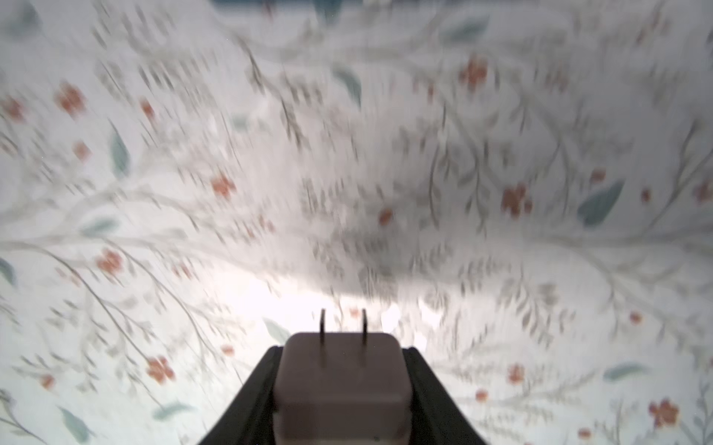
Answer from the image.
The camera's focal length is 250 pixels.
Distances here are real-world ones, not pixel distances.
What is the direct line distance between pixel column 466, row 29 and pixel column 382, row 219?
0.114 m
Looking at this photo, what's the depth of pixel column 608, row 209?
0.152 m
Next, the distance between pixel column 114, row 199 and pixel column 442, row 210.
0.205 m
What is the depth value of pixel column 415, row 181?
0.153 m
distance camera pixel column 114, row 199
0.157 m
Please report the distance between the lens and pixel column 569, row 234.
0.153 m
From the viewpoint of this shot, is pixel column 382, row 219 under 0.4 m away? Write 1 for yes and 0 for no.
1
Depth estimate for pixel column 442, row 210, please.
0.154 m
